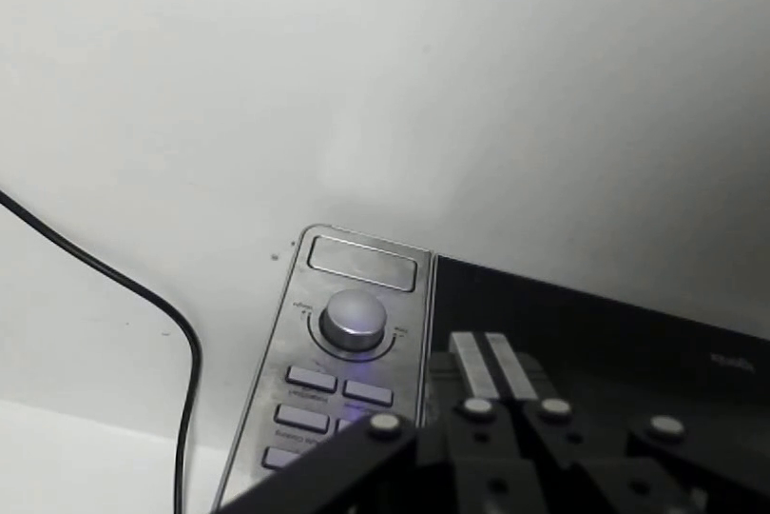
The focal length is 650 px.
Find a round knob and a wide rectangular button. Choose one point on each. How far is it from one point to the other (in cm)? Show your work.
Round knob: pixel (350, 321), depth: about 31.5 cm
Wide rectangular button: pixel (358, 390), depth: about 29.9 cm
Offset across the image: about 3.2 cm
Depth offset = 31.5 - 29.9 = 1.6 cm
Total distance = sqrt(offset across the image^2 + depth offset^2) = sqrt(3.2^2 + 1.6^2) = 3.6 cm
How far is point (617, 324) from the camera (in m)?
0.369
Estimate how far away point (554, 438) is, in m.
0.118
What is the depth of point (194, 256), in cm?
42.8
